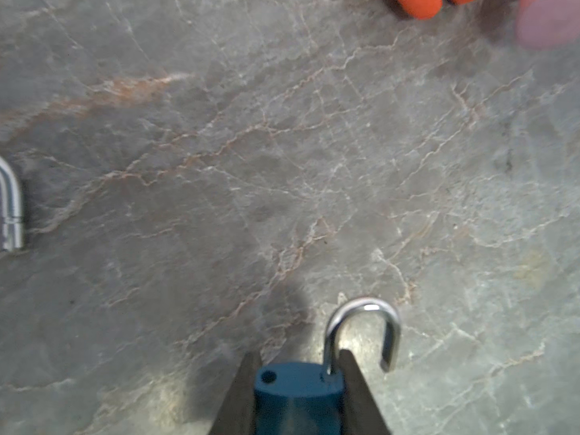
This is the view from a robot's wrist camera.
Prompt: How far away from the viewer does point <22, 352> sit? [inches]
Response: 4.0 inches

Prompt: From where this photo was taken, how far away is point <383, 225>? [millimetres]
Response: 125 millimetres

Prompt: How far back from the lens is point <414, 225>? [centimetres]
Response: 12.7 centimetres

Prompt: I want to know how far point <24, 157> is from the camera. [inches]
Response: 4.1 inches

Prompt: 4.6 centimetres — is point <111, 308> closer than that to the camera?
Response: no

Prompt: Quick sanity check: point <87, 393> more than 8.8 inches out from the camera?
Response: no

